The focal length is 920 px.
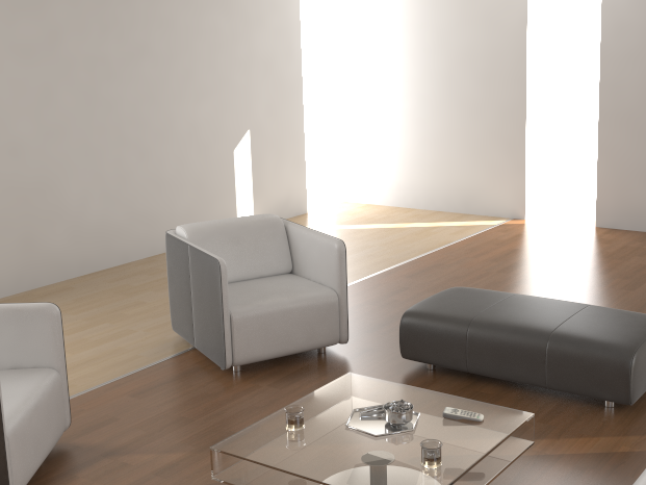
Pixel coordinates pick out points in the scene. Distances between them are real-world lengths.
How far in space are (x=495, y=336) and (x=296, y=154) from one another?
195 inches

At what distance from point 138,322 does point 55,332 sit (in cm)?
190

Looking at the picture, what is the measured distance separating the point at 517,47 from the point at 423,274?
9.08 ft

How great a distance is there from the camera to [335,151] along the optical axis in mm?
9981

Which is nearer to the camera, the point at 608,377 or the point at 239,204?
the point at 608,377

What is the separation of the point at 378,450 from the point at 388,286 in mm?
3297

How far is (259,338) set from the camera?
16.4ft

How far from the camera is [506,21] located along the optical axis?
8493 millimetres

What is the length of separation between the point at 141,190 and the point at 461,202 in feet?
10.6

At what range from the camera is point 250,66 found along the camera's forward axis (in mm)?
8539

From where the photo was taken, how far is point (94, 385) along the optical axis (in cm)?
497

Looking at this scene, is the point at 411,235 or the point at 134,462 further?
the point at 411,235

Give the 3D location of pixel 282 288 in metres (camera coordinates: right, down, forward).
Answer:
(-0.23, 0.26, 5.27)

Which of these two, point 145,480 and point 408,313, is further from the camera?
point 408,313

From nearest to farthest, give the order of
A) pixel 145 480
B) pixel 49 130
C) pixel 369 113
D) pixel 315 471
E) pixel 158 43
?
pixel 315 471 → pixel 145 480 → pixel 49 130 → pixel 158 43 → pixel 369 113

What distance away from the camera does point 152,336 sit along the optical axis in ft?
18.8

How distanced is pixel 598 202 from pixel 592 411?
429 centimetres

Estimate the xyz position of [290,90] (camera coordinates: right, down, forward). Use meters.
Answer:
(-0.31, -1.50, 9.04)

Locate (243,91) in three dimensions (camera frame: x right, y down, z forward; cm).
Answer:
(-73, -139, 851)

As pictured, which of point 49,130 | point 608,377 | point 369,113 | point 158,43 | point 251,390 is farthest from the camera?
point 369,113

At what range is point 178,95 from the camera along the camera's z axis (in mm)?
7863

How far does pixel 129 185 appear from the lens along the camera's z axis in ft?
24.8

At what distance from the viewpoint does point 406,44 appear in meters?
9.19
